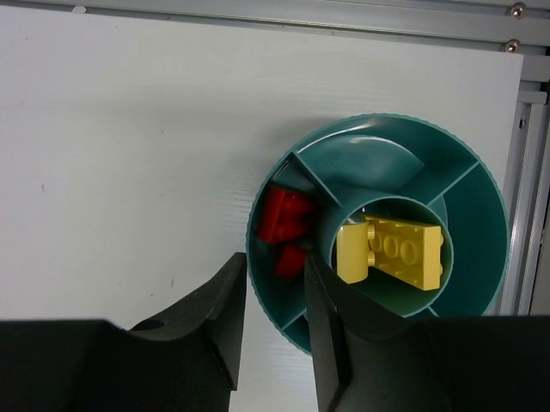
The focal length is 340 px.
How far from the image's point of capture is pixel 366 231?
0.184 m

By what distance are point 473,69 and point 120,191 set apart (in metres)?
0.303

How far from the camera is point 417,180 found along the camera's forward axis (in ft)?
0.781

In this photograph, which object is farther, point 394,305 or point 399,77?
point 399,77

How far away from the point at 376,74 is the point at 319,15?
68 mm

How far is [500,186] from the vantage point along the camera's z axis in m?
0.278

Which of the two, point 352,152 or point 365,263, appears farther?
point 352,152

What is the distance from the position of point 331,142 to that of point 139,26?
7.04 inches

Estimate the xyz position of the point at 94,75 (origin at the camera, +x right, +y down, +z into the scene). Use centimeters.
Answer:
(-15.1, -10.9, 27.0)

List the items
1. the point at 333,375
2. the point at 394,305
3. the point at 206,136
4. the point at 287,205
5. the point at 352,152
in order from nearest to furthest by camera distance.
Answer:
1. the point at 333,375
2. the point at 394,305
3. the point at 287,205
4. the point at 352,152
5. the point at 206,136

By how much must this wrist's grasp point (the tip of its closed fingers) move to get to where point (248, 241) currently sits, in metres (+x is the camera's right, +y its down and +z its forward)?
(-0.015, -0.004, 0.038)

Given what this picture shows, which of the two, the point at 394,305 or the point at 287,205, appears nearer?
the point at 394,305

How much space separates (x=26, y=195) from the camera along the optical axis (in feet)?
0.922

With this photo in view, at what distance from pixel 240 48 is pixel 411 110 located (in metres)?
0.146

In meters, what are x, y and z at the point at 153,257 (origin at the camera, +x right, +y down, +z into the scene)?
(-0.108, 0.040, 0.286)

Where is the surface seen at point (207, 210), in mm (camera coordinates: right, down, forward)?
(-61, 0, 281)

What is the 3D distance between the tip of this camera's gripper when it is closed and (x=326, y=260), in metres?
0.033

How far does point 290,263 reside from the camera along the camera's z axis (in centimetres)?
22.8

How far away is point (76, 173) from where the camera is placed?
0.279 metres

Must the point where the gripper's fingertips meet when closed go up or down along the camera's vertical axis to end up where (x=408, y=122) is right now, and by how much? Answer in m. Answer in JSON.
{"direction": "up", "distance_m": 0.070}

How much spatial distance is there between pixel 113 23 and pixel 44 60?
6.4 cm

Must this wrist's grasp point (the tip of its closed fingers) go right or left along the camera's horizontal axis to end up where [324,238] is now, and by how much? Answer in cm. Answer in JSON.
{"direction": "right", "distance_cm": 2.6}

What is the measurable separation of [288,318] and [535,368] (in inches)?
6.76

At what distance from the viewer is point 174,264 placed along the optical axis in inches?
11.28

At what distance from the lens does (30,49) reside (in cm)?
26.9

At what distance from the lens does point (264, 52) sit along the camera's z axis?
0.267 m

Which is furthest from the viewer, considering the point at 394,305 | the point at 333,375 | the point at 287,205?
the point at 287,205
